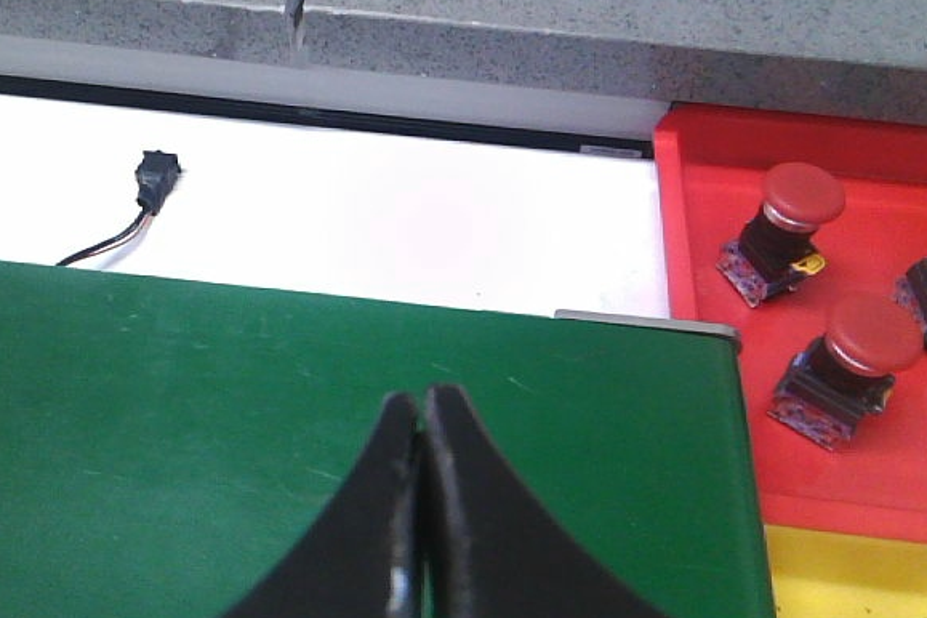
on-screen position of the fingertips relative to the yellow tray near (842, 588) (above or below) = Above.
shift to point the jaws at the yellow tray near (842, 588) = 6.9 inches to the right / 7.3 inches down.
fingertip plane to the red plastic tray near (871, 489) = 8.0 inches.
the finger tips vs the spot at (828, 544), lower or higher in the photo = Higher.
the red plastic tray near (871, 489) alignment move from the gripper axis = 8.0 inches to the right / 6.4 inches down.
